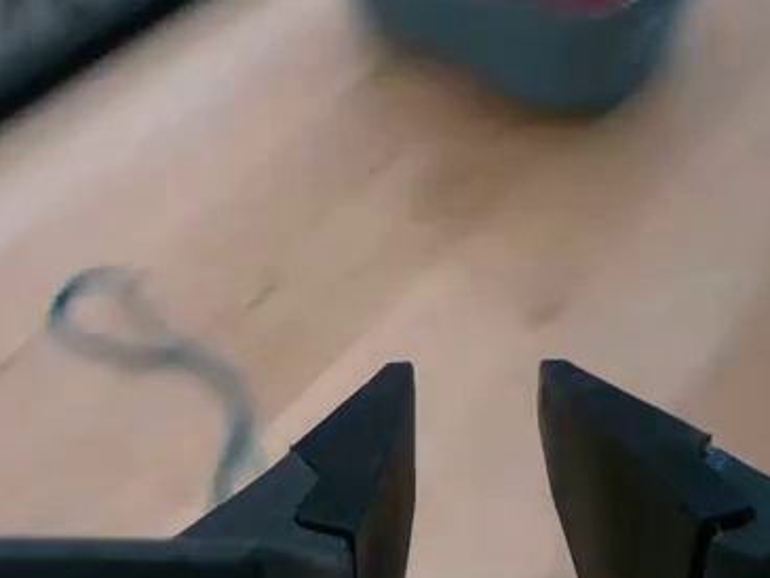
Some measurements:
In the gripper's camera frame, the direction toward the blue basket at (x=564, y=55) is up.
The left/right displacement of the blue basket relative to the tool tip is 4.6 cm right.
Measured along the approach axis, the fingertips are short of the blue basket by 16.6 cm.
